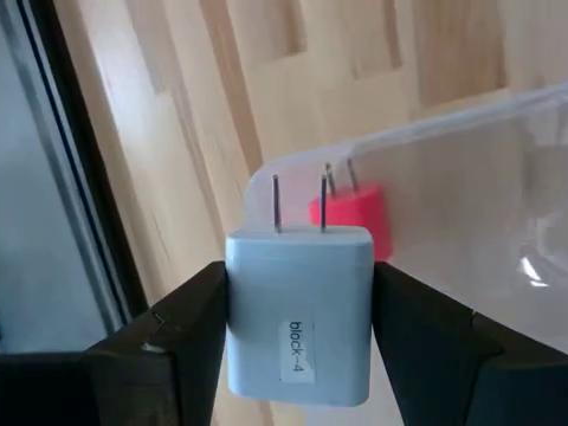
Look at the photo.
(1) For the point at (193, 162) and the point at (120, 210), whose distance to the camera is larger?
Solution: the point at (120, 210)
(2) What's the distance from my viewpoint to the point at (263, 357) in inches? No need to be exact.
Solution: 4 inches
(3) When you look at this picture and think about how far things are from the camera, which would you say is nearer, the point at (124, 341) or the white cube near (301, 310)?
Solution: the point at (124, 341)
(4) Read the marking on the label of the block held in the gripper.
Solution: block-4
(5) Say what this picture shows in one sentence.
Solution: A black gripper is holding a pale two-pronged plug block over a translucent bin on a wooden surface.
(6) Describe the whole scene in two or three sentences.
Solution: A black gripper holds a pale, rounded block with two metal prongs sticking out of its top, like a plug-in charger. Behind it is a translucent plastic container with a pinkish-red pronged object inside, resting on a light wooden surface. A grey area with a dark edge runs along the left side.
(7) The point at (468, 316) or the point at (108, 219): which one is farther away from the camera?
Solution: the point at (108, 219)
